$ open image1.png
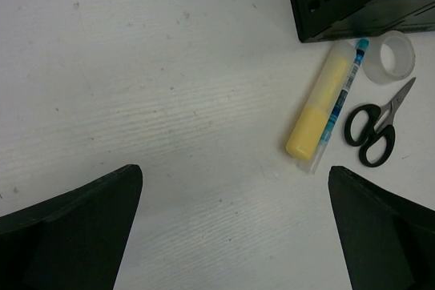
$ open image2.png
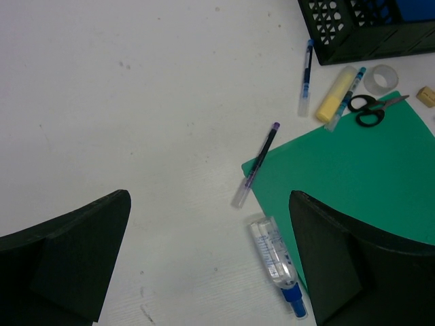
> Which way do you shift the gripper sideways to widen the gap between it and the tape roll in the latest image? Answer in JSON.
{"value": "left"}
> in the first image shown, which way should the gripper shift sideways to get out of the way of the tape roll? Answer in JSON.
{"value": "left"}
